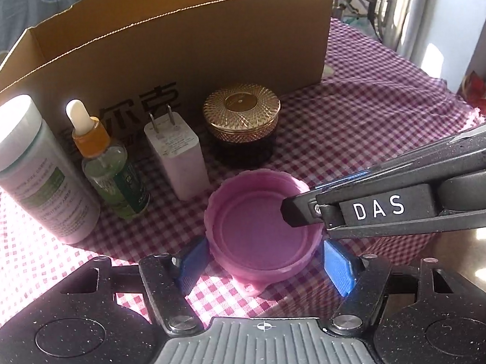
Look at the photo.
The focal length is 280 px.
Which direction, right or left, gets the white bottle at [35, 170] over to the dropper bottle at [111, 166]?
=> right
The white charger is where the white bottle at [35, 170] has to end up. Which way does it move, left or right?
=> right
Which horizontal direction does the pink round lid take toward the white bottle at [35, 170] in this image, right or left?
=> left
